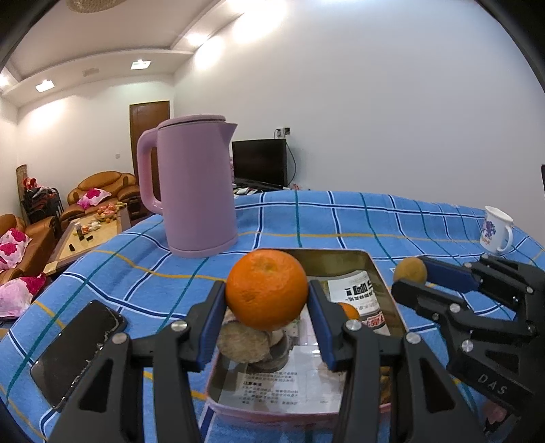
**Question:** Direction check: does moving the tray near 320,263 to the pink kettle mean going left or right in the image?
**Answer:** left

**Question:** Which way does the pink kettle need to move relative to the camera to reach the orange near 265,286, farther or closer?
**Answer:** closer

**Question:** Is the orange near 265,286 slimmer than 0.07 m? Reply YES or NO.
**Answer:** YES

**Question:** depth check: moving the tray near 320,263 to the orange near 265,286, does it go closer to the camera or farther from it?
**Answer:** closer

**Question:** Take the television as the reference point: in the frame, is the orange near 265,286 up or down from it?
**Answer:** down

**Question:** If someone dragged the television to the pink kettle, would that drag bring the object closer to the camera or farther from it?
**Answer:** closer

